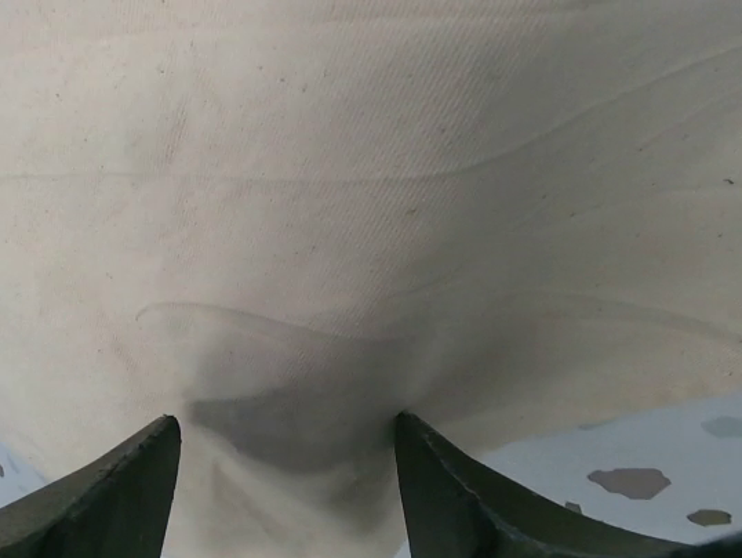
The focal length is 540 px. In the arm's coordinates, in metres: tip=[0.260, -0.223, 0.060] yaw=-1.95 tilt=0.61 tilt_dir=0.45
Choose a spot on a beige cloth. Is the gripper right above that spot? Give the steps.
Beige cloth: pixel (279, 224)
Where the gripper would land: (303, 408)
Gap right in the picture ≈ -0.010 m
Gap up in the picture ≈ 0.052 m
Picture right, in the arm's axes = (cos(yaw), sin(yaw)) = (cos(-1.95), sin(-1.95)) = (-0.370, -0.929)
Picture up, in the arm's axes = (-sin(yaw), cos(yaw)) = (0.929, -0.370)
Move = gap right × picture right + gap up × picture up = -0.010 × (-0.370, -0.929) + 0.052 × (0.929, -0.370) = (0.052, -0.010) m
Goal = tip + move = (0.260, -0.223) + (0.052, -0.010) = (0.312, -0.233) m
Length of the move = √(0.052² + (-0.010)²) = 0.053 m
Lined up (within 0.02 m)? 0.053 ≥ 0.02, so no
